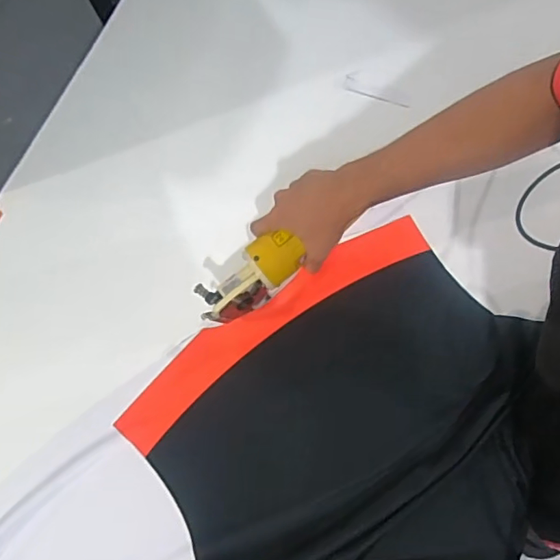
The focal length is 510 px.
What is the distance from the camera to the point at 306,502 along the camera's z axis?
0.59m

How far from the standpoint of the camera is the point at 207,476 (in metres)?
0.62

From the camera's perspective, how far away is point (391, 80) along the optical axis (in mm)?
782

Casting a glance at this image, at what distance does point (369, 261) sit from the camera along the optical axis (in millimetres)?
681

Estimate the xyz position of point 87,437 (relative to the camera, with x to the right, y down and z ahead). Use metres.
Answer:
(-0.226, 0.193, 0.647)

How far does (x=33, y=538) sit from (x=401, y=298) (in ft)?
1.71

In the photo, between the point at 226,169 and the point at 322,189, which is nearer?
the point at 322,189

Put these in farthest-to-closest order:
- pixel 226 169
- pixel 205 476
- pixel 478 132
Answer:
1. pixel 226 169
2. pixel 205 476
3. pixel 478 132

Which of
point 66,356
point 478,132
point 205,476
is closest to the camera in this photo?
point 478,132

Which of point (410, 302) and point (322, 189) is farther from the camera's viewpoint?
point (410, 302)

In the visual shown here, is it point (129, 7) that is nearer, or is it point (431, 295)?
point (431, 295)

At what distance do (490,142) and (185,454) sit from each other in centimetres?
49.8

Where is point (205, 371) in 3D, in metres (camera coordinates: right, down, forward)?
(-0.091, 0.119, 0.666)

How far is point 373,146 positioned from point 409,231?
0.15 m

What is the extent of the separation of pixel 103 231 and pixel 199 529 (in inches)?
16.29

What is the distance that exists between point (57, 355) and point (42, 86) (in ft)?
1.29

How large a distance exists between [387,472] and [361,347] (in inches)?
6.44

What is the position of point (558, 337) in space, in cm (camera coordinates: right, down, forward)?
(21.1, 4.4, 35.2)

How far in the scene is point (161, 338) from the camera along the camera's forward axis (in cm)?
68.4

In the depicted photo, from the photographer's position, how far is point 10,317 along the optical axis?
0.71 meters

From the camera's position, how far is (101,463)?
0.63m

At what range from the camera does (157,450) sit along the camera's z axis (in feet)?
2.09

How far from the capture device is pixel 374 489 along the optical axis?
57.7 centimetres
